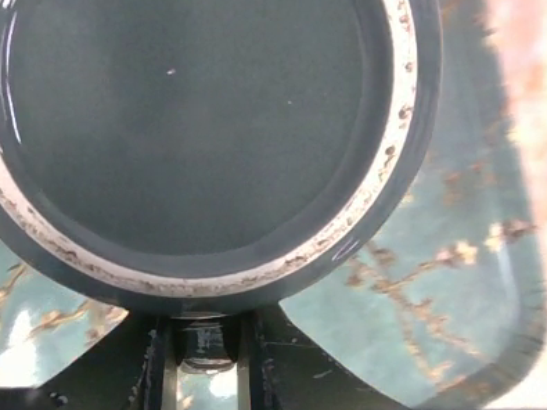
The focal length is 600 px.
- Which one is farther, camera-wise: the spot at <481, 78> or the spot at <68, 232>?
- the spot at <481, 78>
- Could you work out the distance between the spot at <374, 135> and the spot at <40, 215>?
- 54 mm
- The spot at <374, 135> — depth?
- 96 mm
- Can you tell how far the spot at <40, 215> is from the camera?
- 91 mm
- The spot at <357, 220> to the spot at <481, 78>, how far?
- 272 mm
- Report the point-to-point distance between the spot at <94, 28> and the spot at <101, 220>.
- 30 mm
